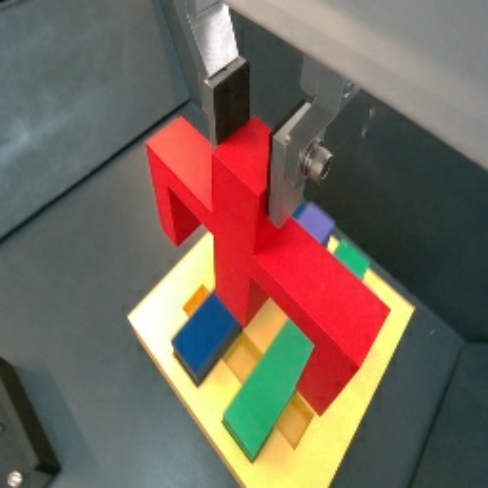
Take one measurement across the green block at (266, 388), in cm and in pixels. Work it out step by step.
True size ≈ 3.7 cm
Edges: (249, 378), (286, 400)
Size in the image = √((286 - 249)² + (400 - 378)²) = 43 px
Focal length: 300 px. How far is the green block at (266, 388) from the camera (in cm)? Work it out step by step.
Depth = focal length × true size / size in the image = 300 × 3.7 / 43 = 25.8 cm
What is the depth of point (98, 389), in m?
0.344
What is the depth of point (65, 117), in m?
0.467
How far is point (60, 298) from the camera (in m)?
0.392
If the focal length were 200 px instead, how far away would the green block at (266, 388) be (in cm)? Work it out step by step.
Depth = focal length × true size / size in the image = 200 × 3.7 / 43 = 17.2 cm
